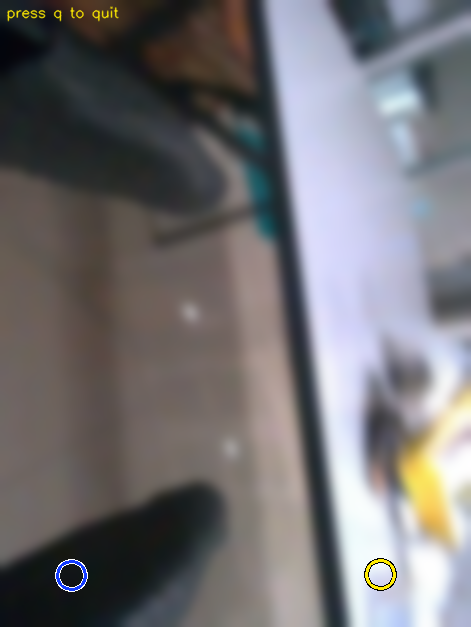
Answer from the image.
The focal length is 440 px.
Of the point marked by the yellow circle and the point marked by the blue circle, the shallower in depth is the point marked by the blue circle.
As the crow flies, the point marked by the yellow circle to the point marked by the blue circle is 37 centimeters.
